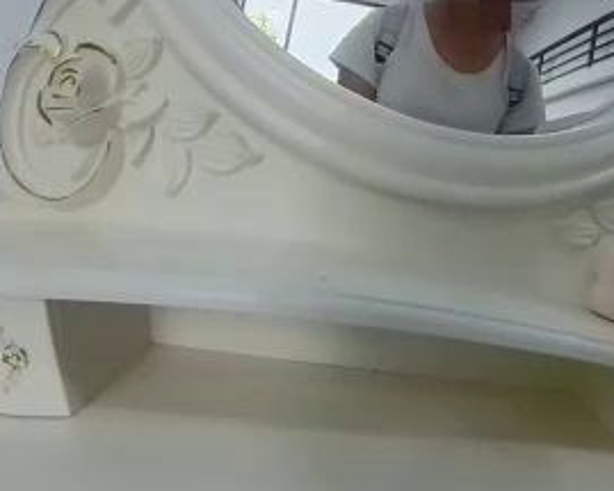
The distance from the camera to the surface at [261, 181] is 252 millimeters.
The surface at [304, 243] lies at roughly 254 millimeters from the camera.
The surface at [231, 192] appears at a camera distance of 256 millimeters.
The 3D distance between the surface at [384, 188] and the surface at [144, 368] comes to 207 millimeters.
